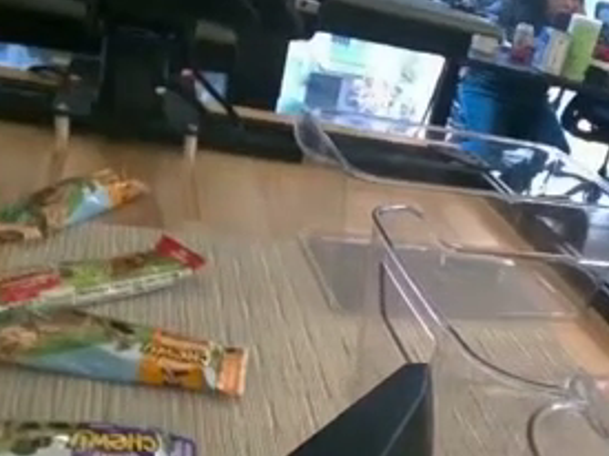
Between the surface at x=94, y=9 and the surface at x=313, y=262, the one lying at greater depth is the surface at x=94, y=9.
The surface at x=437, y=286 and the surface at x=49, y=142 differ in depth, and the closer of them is the surface at x=437, y=286.
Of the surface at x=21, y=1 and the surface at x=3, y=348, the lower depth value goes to the surface at x=3, y=348.
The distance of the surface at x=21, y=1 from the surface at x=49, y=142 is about 325 mm.
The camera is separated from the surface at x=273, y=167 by 738 mm.
